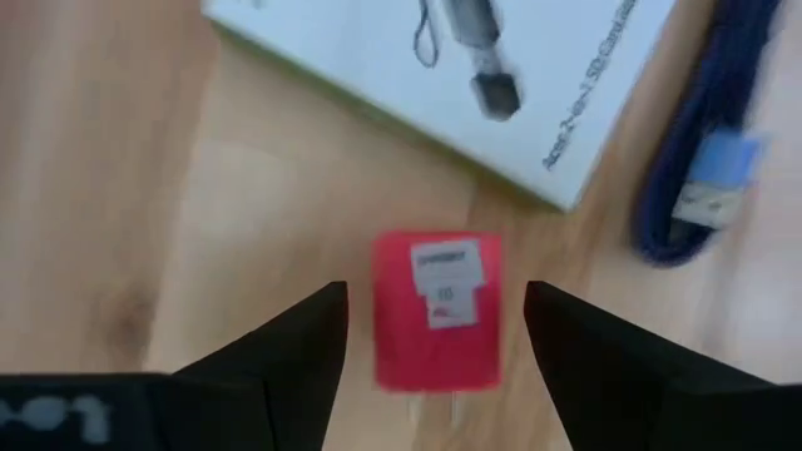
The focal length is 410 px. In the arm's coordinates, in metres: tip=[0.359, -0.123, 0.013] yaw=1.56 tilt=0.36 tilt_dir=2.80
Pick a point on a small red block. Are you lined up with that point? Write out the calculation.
Small red block: at (437, 315)
Where the gripper would land: (441, 300)
Gap right in the picture ≈ -0.003 m
Gap up in the picture ≈ -0.002 m
Picture right, in the arm's axes = (cos(yaw), sin(yaw)) = (cos(1.56), sin(1.56)) = (0.011, 1.000)
Picture up, in the arm's axes = (-sin(yaw), cos(yaw)) = (-1.000, 0.011)
Move = gap right · picture right + gap up · picture up = -0.003 · (0.011, 1.000) + (-0.002) · (-1.000, 0.011) = (0.002, -0.003) m
New position = tip + move = (0.359, -0.123) + (0.002, -0.003) = (0.361, -0.126) m
Length of the move = √(0.002² + (-0.003)²) = 0.004 m
Lined up (within 0.02 m)? 0.004 < 0.02, so yes
